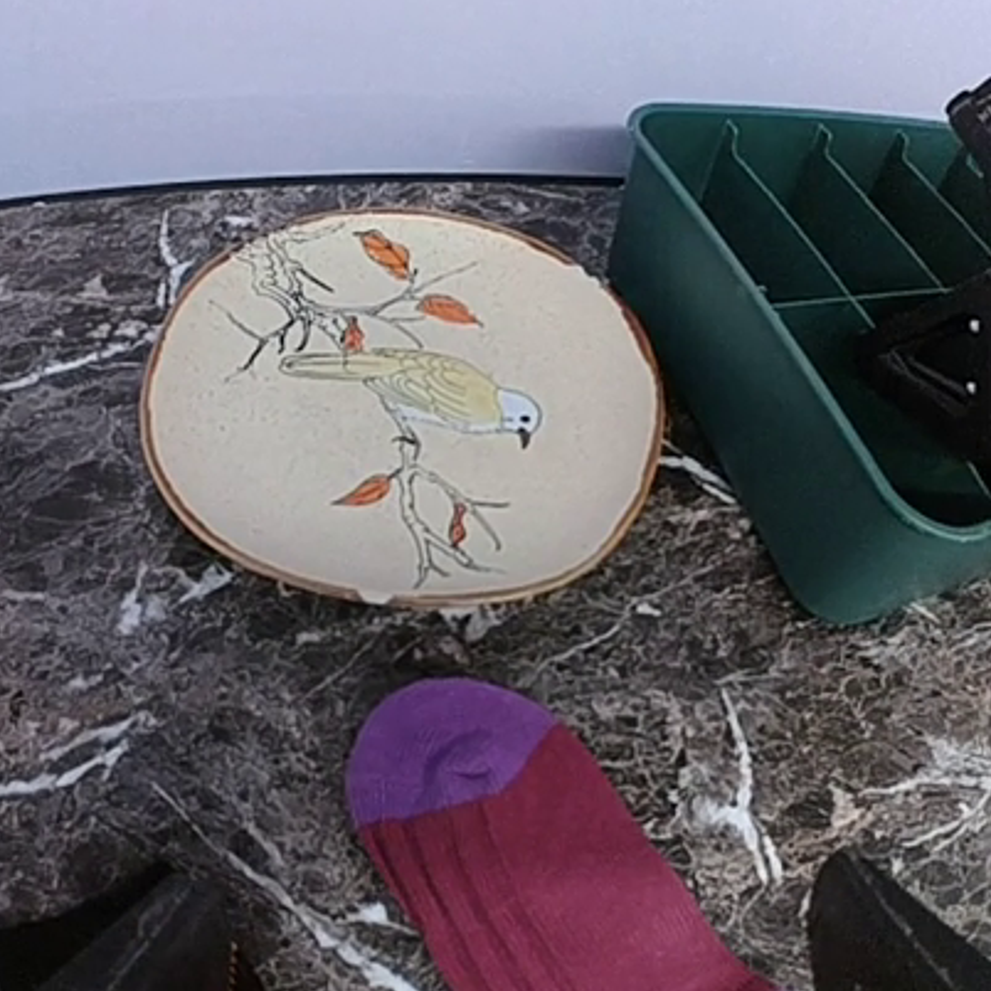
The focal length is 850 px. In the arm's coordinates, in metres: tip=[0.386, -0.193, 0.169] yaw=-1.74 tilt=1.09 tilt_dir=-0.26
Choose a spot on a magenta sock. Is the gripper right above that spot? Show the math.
Magenta sock: pixel (548, 901)
Going straight down, the gripper lands at: (419, 987)
Offset right in the image ≈ 0.036 m
Offset up in the image ≈ 0.026 m
Image right, in the arm's axes = (cos(yaw), sin(yaw)) = (cos(-1.74), sin(-1.74)) = (-0.168, -0.986)
Image up, in the arm's axes = (-sin(yaw), cos(yaw)) = (0.986, -0.168)
Move = offset right · image right + offset up · image up = 0.036 · (-0.168, -0.986) + 0.026 · (0.986, -0.168) = (0.020, -0.040) m
Goal = tip + move = (0.386, -0.193) + (0.020, -0.040) = (0.406, -0.233) m
Distance to move = √(0.020² + (-0.040)²) = 0.045 m
Lined up (within 0.02 m)? 0.045 ≥ 0.02, so no
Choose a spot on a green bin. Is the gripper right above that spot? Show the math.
Green bin: pixel (819, 506)
Going straight down, the gripper lands at: (419, 987)
Offset right in the image ≈ 0.127 m
Offset up in the image ≈ 0.147 m
Image right, in the arm's axes = (cos(yaw), sin(yaw)) = (cos(-1.74), sin(-1.74)) = (-0.168, -0.986)
Image up, in the arm's axes = (-sin(yaw), cos(yaw)) = (0.986, -0.168)
Move = offset right · image right + offset up · image up = 0.127 · (-0.168, -0.986) + 0.147 · (0.986, -0.168) = (0.124, -0.150) m
Goal = tip + move = (0.386, -0.193) + (0.124, -0.150) = (0.510, -0.343) m
Distance to move = √(0.124² + (-0.150)²) = 0.195 m
Lined up (within 0.02 m)? 0.195 ≥ 0.02, so no
